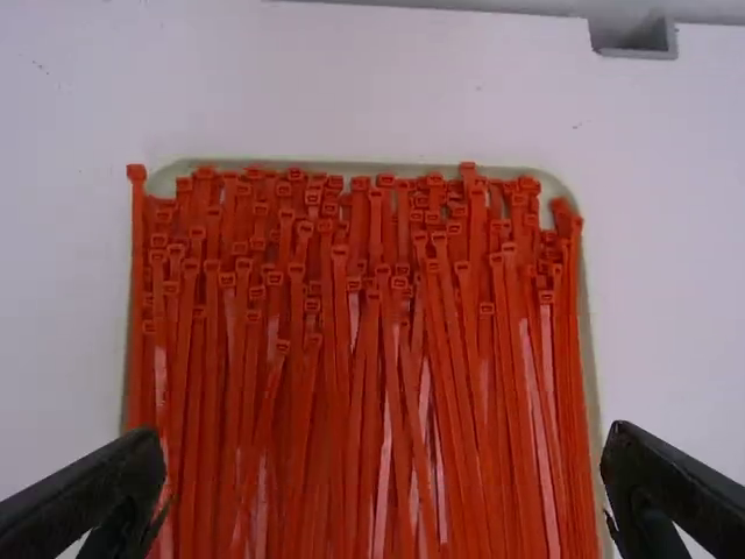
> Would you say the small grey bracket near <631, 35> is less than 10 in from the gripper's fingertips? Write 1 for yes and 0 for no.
0
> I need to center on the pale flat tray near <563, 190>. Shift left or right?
Going by the photo, right.
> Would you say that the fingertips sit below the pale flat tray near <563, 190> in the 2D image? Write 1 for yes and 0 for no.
1.
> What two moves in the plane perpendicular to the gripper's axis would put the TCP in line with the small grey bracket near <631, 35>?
Move the gripper 7.3 in right and 3.6 in up.
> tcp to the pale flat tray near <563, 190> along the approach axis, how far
Approximately 8.3 in.
